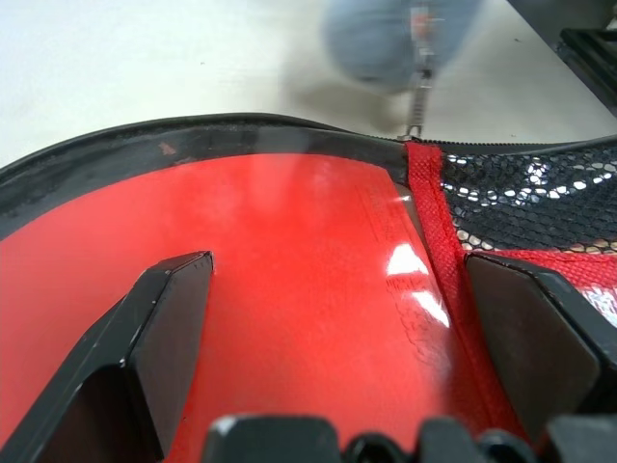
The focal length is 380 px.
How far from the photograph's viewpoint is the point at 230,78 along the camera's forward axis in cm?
17.8

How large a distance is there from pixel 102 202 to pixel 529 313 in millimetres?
118

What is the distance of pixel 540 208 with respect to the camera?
0.393 ft

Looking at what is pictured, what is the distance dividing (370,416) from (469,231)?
2.41 inches

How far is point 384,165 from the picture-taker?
13.1 cm

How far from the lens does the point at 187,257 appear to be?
0.322 ft

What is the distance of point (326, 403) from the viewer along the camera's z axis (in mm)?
89

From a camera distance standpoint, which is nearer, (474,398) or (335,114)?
(474,398)

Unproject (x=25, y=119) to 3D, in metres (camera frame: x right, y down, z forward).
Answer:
(-0.116, -0.047, 0.153)

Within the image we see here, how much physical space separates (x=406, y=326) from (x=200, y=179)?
0.257 feet

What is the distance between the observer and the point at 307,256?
111mm

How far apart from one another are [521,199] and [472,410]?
0.229 feet

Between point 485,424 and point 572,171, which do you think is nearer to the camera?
point 485,424

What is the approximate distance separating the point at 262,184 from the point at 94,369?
3.14 inches

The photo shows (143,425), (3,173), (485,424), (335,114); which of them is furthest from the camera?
(335,114)

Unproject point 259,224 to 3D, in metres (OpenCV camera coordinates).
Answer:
(-0.015, -0.003, 0.117)

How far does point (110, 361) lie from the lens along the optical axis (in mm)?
57

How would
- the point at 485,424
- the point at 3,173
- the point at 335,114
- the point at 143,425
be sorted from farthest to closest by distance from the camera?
the point at 335,114 > the point at 3,173 > the point at 485,424 > the point at 143,425

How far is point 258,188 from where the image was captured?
12.4cm

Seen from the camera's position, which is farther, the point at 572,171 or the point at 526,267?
the point at 572,171

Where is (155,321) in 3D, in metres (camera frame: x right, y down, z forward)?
(-0.027, 0.015, 0.066)

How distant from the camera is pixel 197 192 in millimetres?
121

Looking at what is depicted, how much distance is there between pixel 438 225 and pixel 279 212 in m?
0.049
